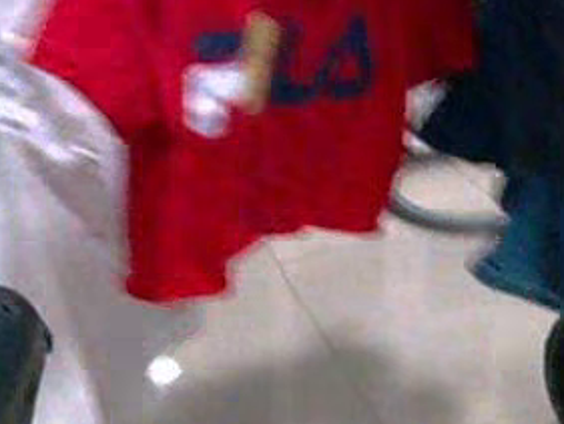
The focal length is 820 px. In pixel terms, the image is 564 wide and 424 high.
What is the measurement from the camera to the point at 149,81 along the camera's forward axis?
0.593m

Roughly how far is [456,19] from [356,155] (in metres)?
0.156

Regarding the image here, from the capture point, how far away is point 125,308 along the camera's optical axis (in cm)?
75.8

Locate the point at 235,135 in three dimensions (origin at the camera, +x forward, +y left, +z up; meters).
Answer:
(0.661, 0.038, 0.061)

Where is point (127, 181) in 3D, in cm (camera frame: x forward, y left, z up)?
(65.2, 12.5, 2.3)

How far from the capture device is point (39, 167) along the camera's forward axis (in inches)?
25.43

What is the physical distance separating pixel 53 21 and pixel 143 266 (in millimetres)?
221

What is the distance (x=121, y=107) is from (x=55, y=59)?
2.48 inches

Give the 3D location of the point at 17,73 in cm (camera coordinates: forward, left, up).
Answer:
(61.8, 20.2, 10.5)

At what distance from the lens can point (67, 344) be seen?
2.348 feet

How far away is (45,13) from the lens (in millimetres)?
536

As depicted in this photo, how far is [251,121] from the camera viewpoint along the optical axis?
69.0 cm

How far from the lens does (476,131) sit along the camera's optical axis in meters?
0.836

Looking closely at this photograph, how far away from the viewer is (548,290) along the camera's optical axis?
2.054ft

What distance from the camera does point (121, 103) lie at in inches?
22.89

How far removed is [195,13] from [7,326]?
0.539m

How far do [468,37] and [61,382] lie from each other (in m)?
0.498
